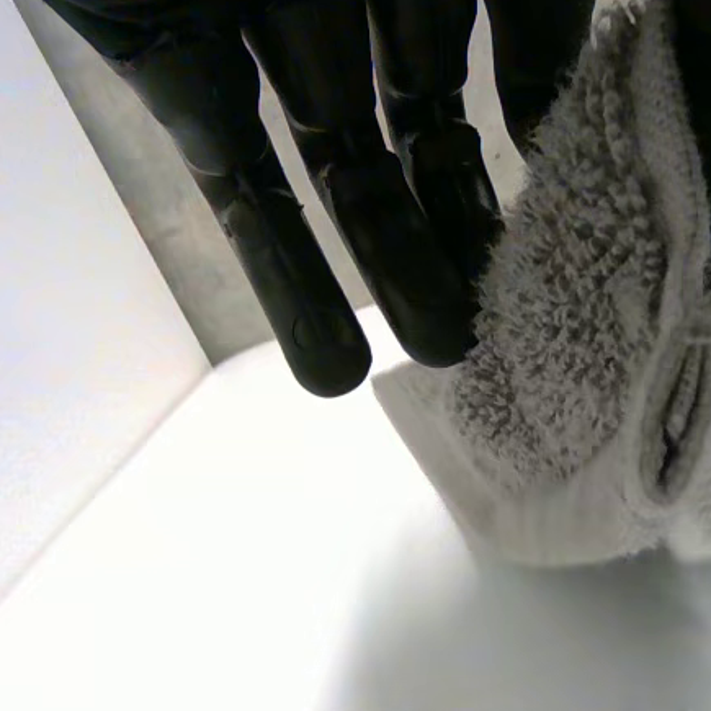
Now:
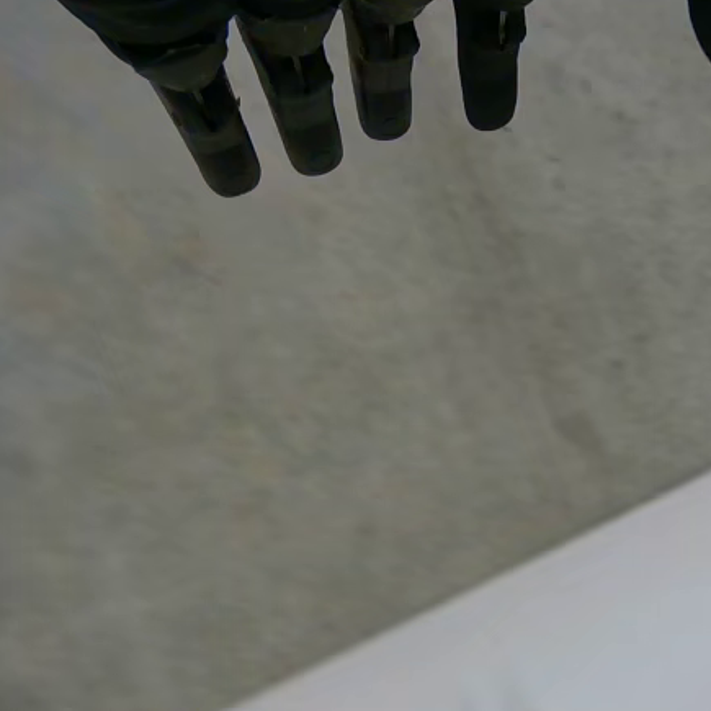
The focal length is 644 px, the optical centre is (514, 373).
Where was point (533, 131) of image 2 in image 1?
out of view
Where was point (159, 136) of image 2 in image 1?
out of view
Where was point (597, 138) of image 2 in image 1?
out of view
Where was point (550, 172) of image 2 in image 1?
out of view
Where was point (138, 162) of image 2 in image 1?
out of view
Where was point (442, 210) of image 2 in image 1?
out of view
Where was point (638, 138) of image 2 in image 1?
out of view
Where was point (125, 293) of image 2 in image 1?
out of view
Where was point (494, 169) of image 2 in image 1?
out of view
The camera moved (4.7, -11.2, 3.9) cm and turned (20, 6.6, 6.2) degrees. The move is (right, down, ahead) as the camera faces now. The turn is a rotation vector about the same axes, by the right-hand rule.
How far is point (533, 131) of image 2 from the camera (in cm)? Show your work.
Same point in image 1: out of view, so can't triangulate
Depth by eye ≈ 67.4 cm
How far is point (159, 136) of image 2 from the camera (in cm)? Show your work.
Same point in image 1: out of view, so can't triangulate
Depth by eye ≈ 58.7 cm
